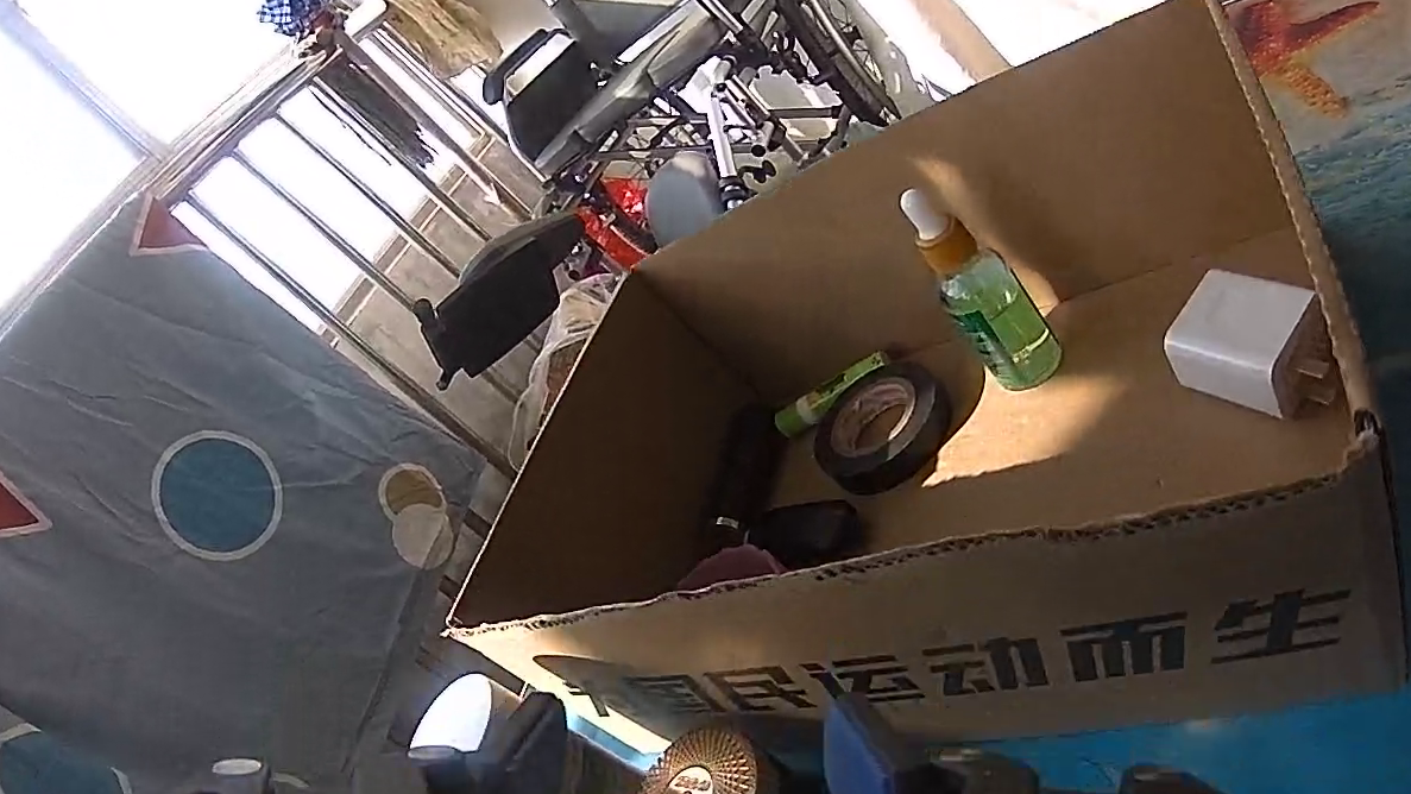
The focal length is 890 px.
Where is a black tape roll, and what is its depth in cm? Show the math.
Position in the image: (882, 429)
Edges: (827, 474), (940, 384)
Size in pixels = √((940 - 827)² + (474 - 384)²) = 144 px
Physical size ≈ 6.6 cm
Distance from the camera = focal length × physical size / size in pixels = 890 × 6.6 / 144 = 40.8 cm
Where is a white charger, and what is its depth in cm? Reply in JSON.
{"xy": [1236, 346], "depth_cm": 25.9}
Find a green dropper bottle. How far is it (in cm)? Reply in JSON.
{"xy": [988, 302], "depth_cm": 33.8}
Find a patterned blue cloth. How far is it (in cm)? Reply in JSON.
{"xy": [118, 516], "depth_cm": 117.7}
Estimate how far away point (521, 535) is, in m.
0.372
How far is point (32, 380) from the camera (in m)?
1.115
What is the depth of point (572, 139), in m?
1.460
